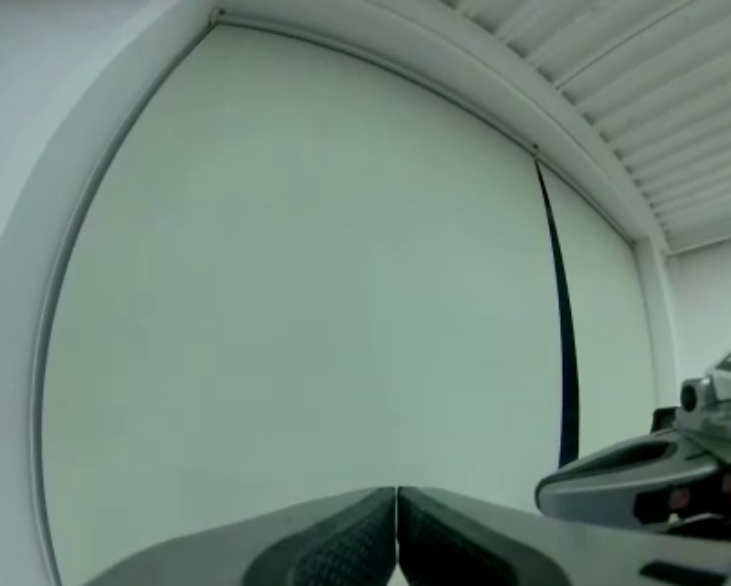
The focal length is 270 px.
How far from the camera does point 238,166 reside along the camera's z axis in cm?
66.2

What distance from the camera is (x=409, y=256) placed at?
31.22 inches

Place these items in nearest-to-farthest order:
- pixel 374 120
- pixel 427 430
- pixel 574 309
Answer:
pixel 427 430 → pixel 374 120 → pixel 574 309

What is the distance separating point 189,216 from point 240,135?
0.944 feet

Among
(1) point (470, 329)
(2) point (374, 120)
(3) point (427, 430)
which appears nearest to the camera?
(3) point (427, 430)

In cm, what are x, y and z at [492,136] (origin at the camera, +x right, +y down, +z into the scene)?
(61.3, -80.7, 124.2)

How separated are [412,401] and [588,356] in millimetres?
1051

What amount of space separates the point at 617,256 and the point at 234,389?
7.988ft

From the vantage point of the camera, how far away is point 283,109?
2.551 ft

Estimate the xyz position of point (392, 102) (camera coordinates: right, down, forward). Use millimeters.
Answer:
(95, -755, 1001)

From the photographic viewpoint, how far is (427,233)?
2.798ft

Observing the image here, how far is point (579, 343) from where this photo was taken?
1.053 metres

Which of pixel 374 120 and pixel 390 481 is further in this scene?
pixel 374 120

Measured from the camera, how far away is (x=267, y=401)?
0.523m

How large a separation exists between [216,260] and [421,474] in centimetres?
72.7

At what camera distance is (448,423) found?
688 millimetres

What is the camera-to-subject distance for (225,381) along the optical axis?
0.502 metres

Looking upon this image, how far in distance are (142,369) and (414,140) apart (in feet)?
3.507

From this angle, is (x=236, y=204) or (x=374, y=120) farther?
(x=374, y=120)

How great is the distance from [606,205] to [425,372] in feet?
6.787

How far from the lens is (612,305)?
4.361 ft

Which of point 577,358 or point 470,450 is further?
point 577,358

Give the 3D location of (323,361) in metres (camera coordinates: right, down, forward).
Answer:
(-0.096, 0.154, 0.599)
